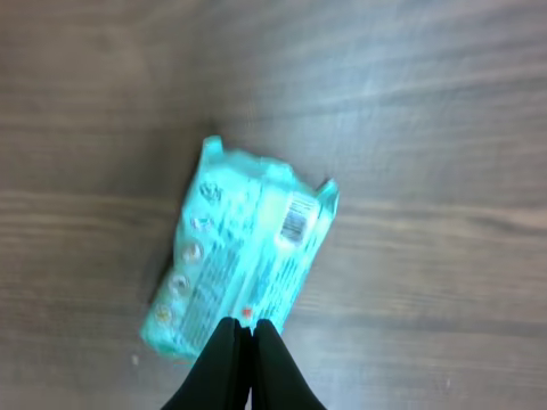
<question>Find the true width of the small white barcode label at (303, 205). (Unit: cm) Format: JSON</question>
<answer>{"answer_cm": 1.4}</answer>
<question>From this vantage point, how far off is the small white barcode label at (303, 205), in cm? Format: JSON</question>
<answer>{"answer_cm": 18.7}</answer>
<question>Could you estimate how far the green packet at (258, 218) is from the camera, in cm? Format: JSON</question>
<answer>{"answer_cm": 18.7}</answer>
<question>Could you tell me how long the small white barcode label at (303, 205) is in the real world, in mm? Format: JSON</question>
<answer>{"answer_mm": 25}</answer>
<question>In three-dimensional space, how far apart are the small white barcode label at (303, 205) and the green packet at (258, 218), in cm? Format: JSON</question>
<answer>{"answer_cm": 2.4}</answer>
